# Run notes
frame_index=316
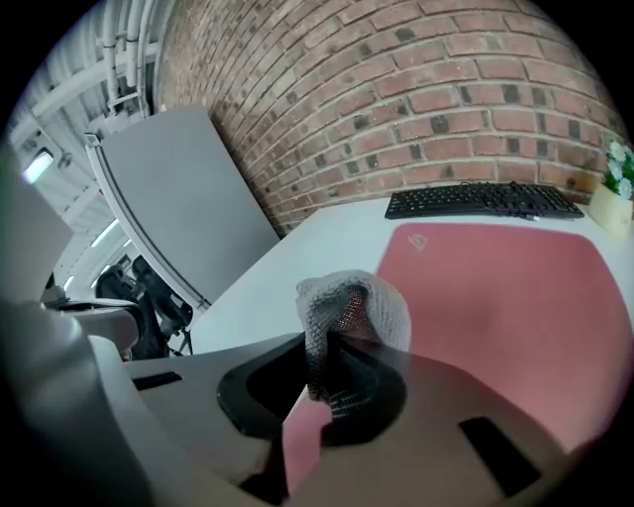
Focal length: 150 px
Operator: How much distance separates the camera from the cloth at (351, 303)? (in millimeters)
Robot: 93
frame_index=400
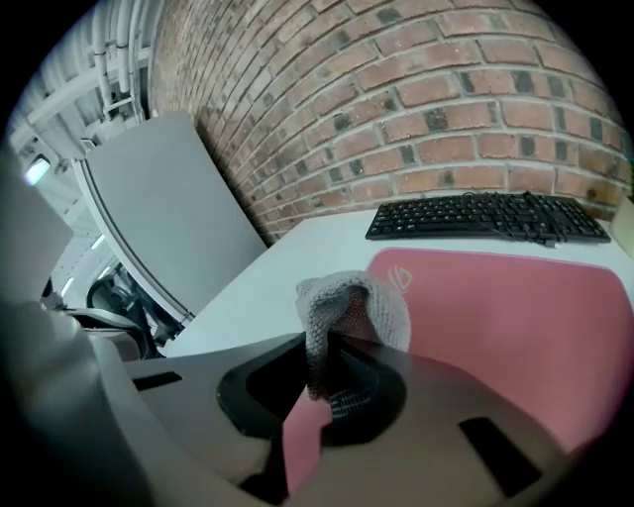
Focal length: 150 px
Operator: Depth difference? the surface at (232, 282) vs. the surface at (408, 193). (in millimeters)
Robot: 85
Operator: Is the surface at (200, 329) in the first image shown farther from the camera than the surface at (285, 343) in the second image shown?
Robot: yep
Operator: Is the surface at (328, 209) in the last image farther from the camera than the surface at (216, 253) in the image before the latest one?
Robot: nope
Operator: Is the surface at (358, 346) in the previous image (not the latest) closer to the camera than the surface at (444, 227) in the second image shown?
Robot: yep
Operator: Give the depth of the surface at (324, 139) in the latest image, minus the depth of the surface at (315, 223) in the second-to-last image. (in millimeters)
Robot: -158
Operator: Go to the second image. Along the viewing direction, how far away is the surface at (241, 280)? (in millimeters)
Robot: 364
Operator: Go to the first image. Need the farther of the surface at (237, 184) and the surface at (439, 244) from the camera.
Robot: surface at (237, 184)
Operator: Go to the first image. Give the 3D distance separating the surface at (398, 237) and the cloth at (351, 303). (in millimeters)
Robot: 205
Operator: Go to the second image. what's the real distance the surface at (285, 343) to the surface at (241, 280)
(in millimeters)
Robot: 332
